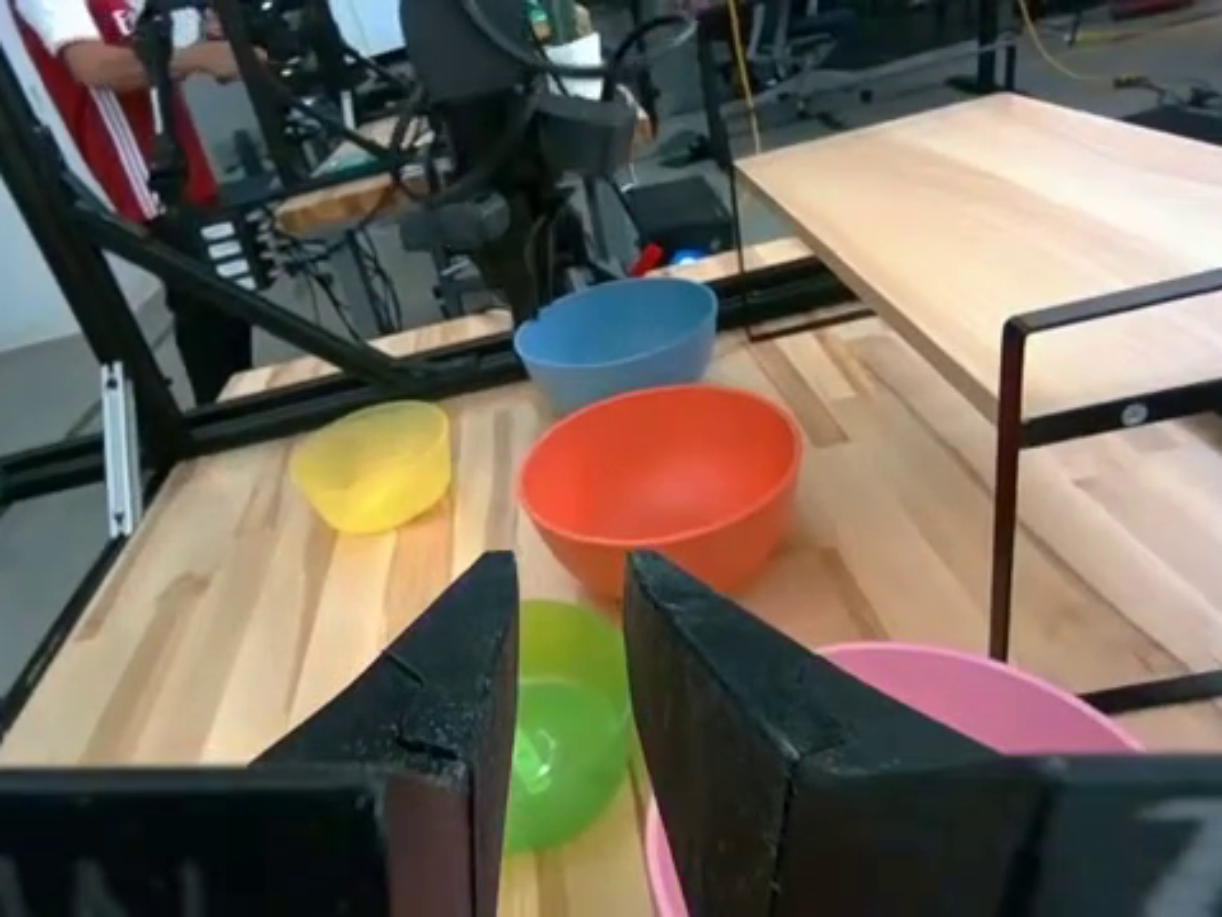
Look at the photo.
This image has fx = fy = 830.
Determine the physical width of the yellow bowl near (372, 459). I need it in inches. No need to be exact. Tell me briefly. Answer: About 4 inches across.
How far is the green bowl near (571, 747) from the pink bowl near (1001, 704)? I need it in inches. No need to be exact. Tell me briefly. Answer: Estimated: 7 inches.
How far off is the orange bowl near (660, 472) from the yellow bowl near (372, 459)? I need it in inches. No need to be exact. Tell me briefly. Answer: Straight line: 9 inches.
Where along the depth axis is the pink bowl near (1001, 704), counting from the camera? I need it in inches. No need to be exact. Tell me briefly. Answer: Maybe 11 inches.
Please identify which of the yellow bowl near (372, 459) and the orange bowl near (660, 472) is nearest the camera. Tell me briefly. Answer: The orange bowl, I think.
